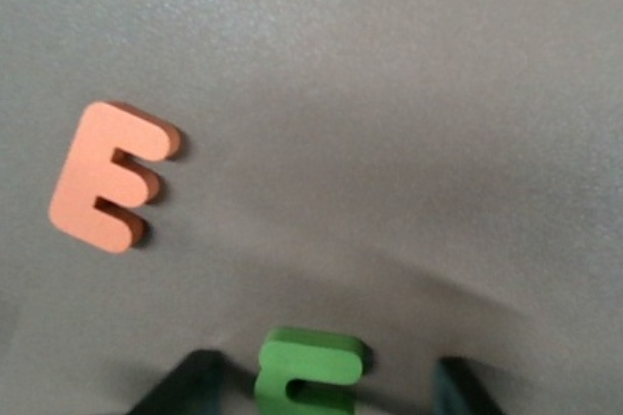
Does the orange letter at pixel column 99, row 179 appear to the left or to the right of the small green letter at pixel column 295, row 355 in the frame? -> left
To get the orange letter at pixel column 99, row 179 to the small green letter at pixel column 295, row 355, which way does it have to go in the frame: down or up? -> down
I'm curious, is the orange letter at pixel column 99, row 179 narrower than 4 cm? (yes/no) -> yes
